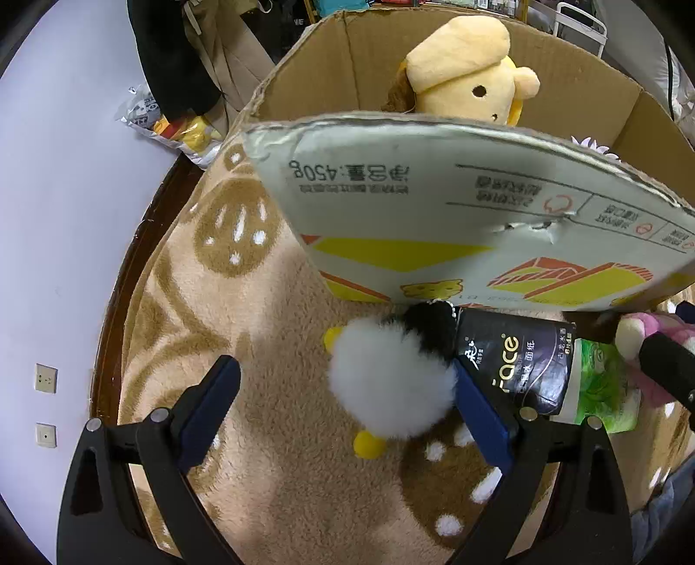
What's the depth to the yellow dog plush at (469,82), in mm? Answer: 84
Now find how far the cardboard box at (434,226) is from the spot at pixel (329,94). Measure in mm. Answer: 86
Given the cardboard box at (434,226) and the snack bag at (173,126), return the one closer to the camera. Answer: cardboard box
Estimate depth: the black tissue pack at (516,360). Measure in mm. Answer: 100
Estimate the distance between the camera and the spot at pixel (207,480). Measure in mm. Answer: 127
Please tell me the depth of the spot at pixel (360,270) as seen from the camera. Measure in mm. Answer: 103
